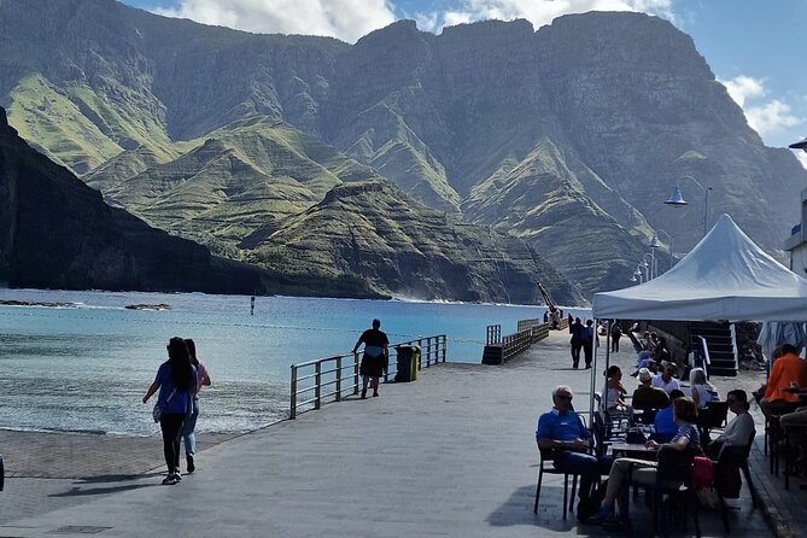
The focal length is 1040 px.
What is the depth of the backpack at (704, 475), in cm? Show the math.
Edge pixels: (699, 455), (699, 490)
Actual size ≈ 35.8 cm
Apparent size = 490 − 455 = 35 px
Distance from the camera = focal length × actual size / apparent size = 1040 × 35.8 / 35 = 1063.8 cm
